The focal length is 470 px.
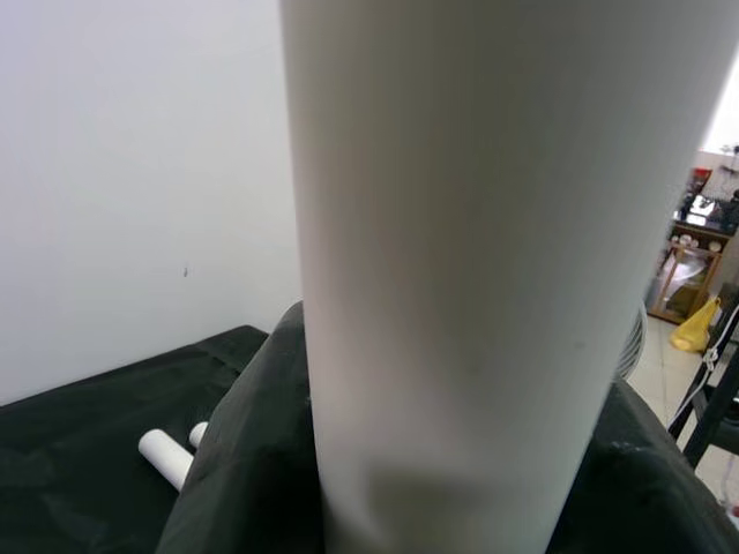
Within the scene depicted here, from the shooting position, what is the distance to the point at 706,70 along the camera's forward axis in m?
0.048

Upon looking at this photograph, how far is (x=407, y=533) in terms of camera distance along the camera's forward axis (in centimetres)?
6.1

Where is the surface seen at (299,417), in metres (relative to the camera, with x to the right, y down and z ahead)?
(-0.010, 0.019, 0.062)

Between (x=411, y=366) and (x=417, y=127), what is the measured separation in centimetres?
2.9

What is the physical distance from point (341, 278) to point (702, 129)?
4.5cm

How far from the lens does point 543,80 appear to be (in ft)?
0.147

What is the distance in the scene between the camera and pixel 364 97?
0.158 ft

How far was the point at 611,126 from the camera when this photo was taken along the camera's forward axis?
47mm

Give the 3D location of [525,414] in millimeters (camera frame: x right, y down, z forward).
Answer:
(20, 19, 60)

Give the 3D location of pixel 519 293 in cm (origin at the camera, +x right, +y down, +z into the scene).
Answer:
(1.6, 0.2, 5.4)

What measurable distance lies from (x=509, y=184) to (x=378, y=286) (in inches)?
0.75

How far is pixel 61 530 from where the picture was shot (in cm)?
37.9

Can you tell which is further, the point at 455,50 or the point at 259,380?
the point at 259,380

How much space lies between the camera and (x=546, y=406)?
0.061m

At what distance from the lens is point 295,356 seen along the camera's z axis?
0.230ft

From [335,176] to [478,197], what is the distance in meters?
0.016

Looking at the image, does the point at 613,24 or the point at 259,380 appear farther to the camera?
the point at 259,380

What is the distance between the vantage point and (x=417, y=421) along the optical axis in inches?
2.40
